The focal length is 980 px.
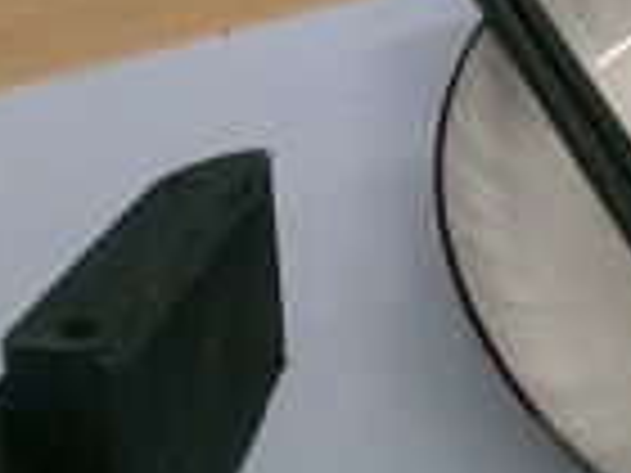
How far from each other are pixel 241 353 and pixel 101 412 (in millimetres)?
23

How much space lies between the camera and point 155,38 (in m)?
0.302

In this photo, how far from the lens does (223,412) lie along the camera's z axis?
89 mm

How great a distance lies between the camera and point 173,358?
3.10 inches

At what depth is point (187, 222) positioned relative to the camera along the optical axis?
0.285 feet

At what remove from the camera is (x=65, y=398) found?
7.2cm

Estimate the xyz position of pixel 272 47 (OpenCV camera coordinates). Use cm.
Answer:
(-1.1, -5.1, 26.6)

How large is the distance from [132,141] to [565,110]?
0.370 feet

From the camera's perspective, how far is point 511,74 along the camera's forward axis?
0.220m

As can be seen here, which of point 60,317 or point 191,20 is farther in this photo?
point 191,20

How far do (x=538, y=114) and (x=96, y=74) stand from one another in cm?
11.8

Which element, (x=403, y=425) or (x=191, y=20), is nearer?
(x=403, y=425)

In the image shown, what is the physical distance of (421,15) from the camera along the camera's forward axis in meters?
0.265

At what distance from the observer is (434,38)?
260mm

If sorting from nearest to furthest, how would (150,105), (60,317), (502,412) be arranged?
(60,317), (502,412), (150,105)

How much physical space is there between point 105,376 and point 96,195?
0.180 m

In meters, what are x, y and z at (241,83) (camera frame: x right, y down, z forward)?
(-0.018, -0.040, 0.260)

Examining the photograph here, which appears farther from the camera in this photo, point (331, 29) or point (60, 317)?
point (331, 29)

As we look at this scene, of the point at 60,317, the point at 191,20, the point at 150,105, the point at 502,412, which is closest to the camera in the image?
the point at 60,317

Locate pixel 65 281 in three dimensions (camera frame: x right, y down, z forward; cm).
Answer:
(-1.8, 0.3, 8.0)

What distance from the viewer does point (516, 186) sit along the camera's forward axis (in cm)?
21.2
